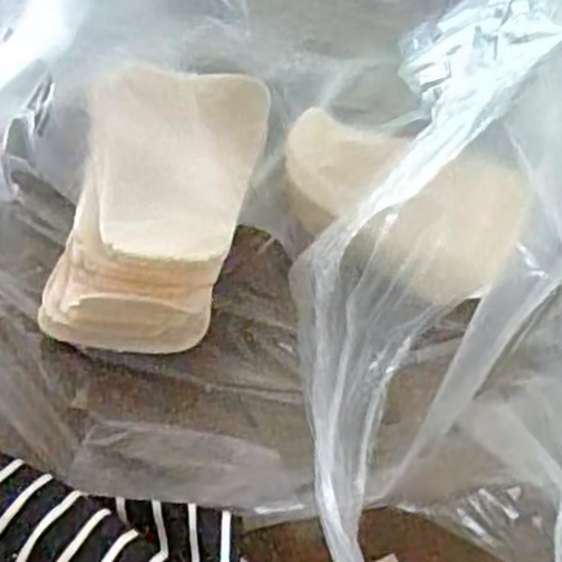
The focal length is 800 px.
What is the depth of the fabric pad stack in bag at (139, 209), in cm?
49.9
